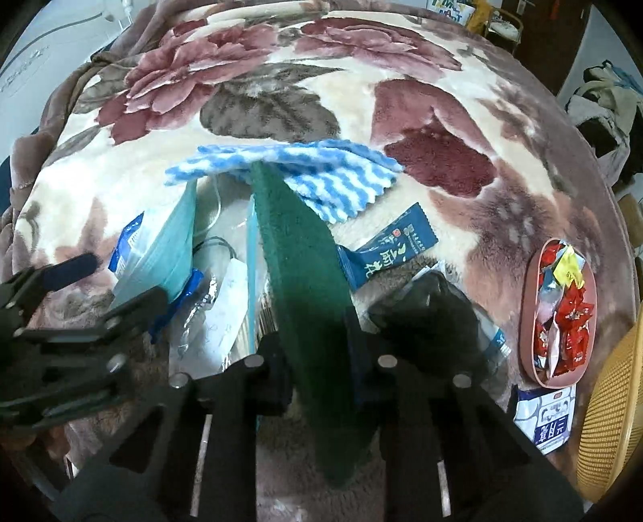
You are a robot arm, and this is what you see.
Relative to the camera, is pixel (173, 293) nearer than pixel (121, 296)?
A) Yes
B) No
B
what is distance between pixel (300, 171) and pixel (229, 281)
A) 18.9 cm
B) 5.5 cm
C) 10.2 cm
C
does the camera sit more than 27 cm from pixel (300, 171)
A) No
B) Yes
A
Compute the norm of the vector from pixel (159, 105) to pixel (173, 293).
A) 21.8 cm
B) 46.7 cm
B
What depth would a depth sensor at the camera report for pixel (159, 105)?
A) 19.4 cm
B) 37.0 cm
B
